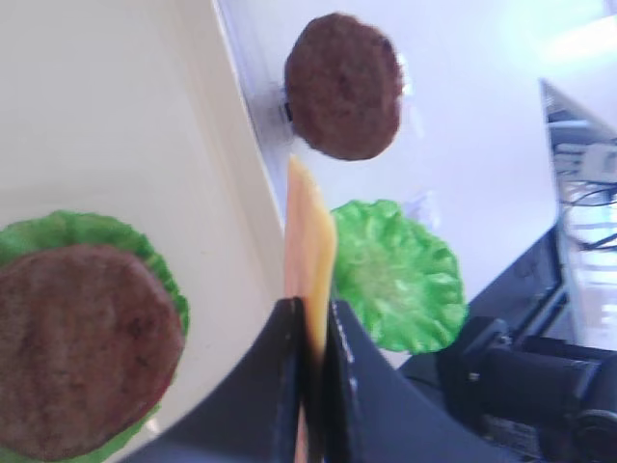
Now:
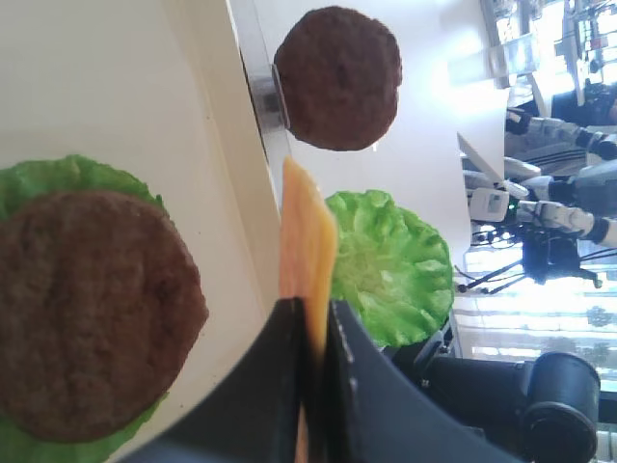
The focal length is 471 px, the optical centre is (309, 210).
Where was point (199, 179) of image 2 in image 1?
[201, 200]
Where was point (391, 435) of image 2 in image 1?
on the gripper
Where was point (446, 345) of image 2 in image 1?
[508, 335]
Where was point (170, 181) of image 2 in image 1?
[169, 206]
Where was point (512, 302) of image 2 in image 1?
out of view
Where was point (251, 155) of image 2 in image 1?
[252, 173]
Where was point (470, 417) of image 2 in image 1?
[519, 414]
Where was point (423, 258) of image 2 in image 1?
[434, 271]
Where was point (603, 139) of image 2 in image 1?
out of view
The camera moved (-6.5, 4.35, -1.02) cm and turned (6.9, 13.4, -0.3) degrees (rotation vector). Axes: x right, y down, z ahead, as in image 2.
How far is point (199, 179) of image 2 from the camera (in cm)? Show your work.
Same point in image 1: (201, 200)
Lens distortion: small
With the camera's turn undone = (201, 200) rotated by (-6.9, -13.4, 0.3) degrees = (75, 258)
Shift in x = 75 - 199 = -124 px
Pixels from centre = 75 - 309 = -234 px
Depth = (focal length * move right - pixels from centre * move ahead) / shift = (471 * (-6.5) - (-234) * (-1.02)) / (-124) = (-3061.5 - 238.68) / (-124) = -3300.18 / (-124) = 26.6 cm
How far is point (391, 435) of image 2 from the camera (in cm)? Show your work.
Same point in image 1: it moves with the camera, so can't triangulate
Depth: about 6.4 cm
